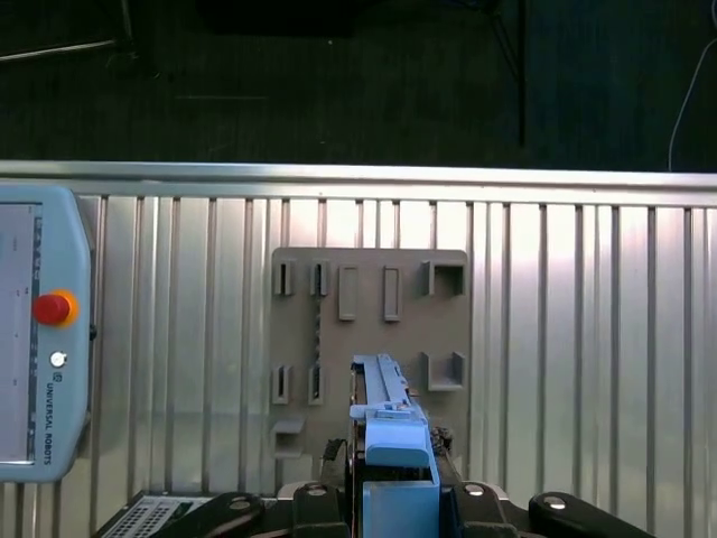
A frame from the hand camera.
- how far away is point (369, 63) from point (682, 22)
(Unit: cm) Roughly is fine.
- about 96 centimeters
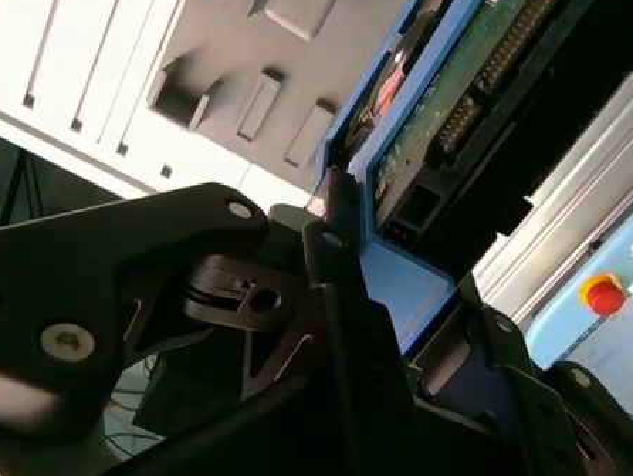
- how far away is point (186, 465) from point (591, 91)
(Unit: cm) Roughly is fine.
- about 11 centimeters
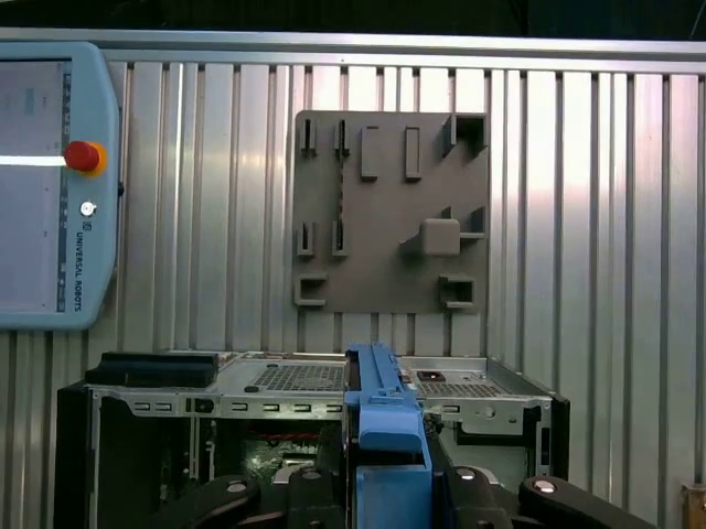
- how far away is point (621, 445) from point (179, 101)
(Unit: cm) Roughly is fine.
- about 61 centimeters
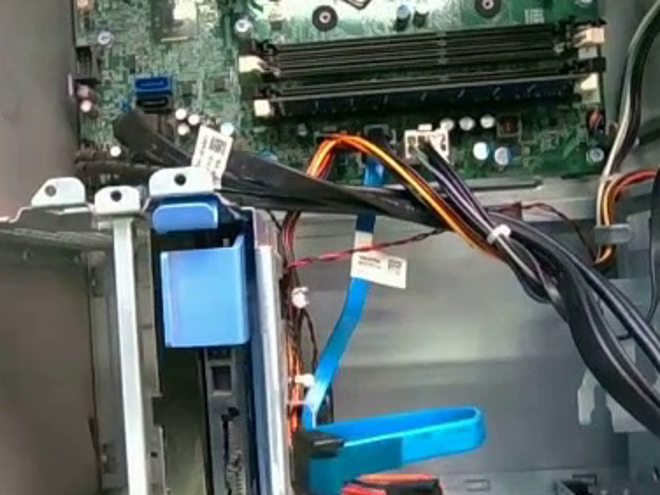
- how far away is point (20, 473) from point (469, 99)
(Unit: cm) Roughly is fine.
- about 24 centimeters
